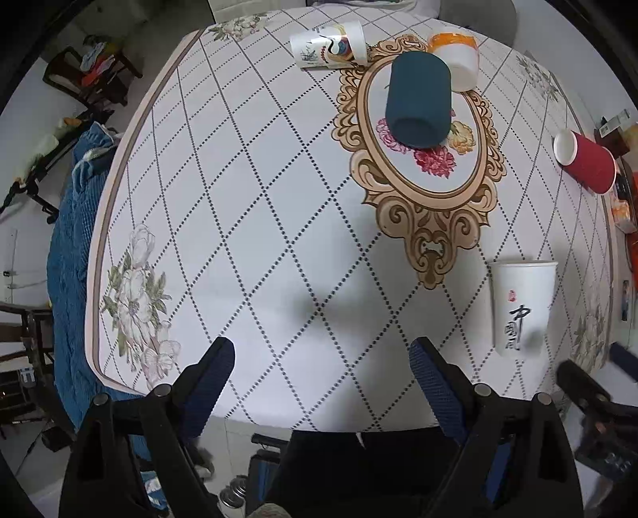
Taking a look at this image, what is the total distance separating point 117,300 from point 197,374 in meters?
0.267

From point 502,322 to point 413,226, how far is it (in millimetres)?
127

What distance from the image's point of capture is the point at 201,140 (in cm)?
24.0

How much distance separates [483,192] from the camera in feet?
0.705

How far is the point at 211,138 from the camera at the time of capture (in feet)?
0.784

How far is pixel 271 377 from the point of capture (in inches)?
8.38

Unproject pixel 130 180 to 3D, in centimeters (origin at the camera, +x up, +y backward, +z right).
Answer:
(12.6, -24.4, -26.3)

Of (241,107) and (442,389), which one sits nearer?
(442,389)

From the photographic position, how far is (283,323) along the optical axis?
21.7cm

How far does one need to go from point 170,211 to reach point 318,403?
258mm

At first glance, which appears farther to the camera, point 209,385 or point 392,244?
point 392,244

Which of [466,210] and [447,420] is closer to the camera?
[447,420]

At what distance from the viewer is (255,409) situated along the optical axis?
0.211m

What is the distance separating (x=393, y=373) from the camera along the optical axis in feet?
0.678

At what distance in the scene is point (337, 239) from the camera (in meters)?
0.220

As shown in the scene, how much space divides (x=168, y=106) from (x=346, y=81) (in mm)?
266

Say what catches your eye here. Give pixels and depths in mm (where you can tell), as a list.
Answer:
- white cup (522, 307): 153 mm
- printed cup (330, 44)
- patterned tablecloth (247, 223): 227 mm
- teal cup (418, 100): 173 mm
- orange-banded cup (456, 60)
- red cup (587, 163)

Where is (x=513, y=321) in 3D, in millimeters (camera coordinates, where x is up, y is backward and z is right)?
(-43, -161, 168)
